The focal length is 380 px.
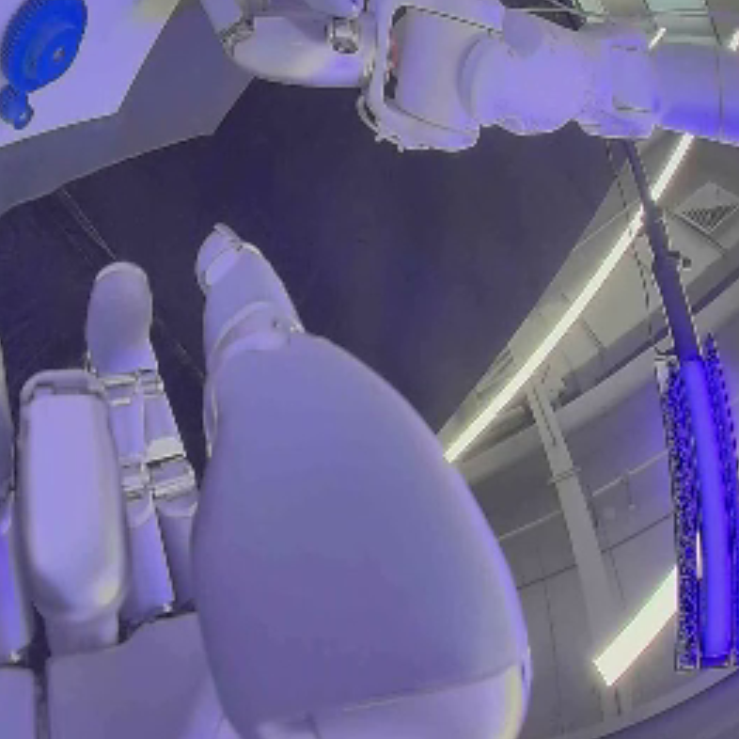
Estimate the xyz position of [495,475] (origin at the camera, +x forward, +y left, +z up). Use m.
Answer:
(2.907, -0.988, -0.630)

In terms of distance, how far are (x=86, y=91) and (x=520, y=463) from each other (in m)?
2.950

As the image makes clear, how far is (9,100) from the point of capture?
13.6 centimetres

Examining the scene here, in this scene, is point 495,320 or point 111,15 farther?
point 495,320

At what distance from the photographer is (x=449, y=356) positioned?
127.9 cm

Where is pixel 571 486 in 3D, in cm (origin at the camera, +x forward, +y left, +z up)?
(206.5, -117.5, -50.5)

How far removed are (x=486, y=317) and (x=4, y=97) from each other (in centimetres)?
125.2

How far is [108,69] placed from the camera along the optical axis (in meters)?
0.231

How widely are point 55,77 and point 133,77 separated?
15.3 cm

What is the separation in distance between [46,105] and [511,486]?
2968mm

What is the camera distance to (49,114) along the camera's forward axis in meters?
0.197

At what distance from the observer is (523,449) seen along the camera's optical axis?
8.815 ft

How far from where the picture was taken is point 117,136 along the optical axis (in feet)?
1.102

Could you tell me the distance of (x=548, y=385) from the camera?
9.490 ft

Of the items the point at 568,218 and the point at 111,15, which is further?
the point at 568,218

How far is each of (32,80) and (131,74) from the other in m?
0.159

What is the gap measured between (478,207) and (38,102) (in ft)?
3.522

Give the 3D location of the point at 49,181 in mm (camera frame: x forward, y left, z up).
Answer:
(258, 295, 155)

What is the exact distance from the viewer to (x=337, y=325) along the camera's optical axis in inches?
44.25

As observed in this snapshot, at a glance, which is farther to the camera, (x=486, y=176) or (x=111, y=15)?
(x=486, y=176)

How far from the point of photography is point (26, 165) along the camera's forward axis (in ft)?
0.687
